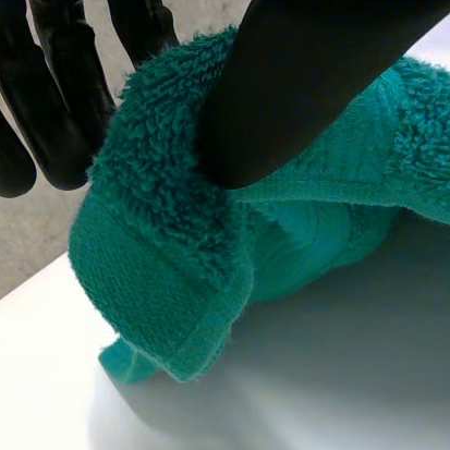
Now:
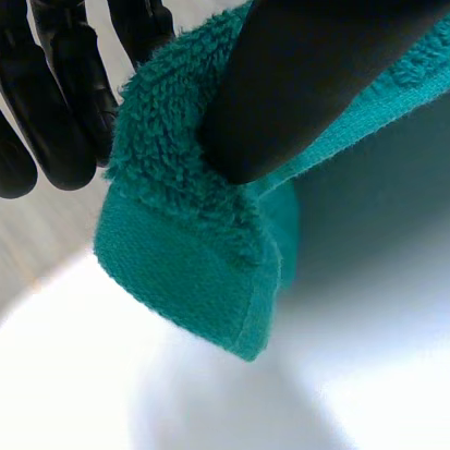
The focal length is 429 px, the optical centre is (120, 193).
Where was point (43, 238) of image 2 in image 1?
out of view
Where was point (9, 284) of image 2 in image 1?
out of view
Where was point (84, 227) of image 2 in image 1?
out of view
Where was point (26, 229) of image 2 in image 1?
out of view
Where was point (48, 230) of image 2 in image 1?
out of view
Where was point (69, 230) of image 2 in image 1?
out of view
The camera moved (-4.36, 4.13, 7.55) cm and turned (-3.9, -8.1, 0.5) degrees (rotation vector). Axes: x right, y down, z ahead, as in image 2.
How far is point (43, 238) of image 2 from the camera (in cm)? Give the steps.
Match in image 1: out of view, so can't triangulate
Depth ≈ 55.1 cm
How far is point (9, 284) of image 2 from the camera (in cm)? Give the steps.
Match in image 1: out of view, so can't triangulate
Depth ≈ 56.1 cm
